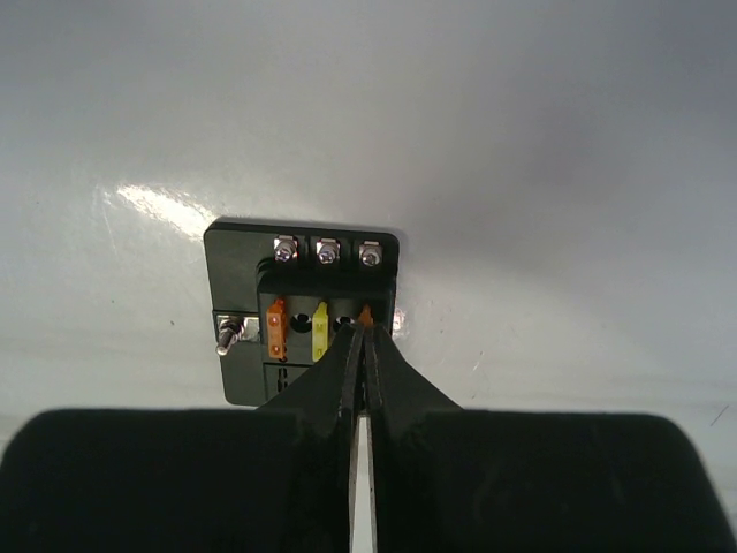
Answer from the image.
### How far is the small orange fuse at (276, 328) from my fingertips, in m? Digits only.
0.027

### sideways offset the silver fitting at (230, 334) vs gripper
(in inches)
left by 1.9

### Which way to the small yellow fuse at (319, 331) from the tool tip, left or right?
left

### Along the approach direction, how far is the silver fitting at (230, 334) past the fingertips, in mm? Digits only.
14

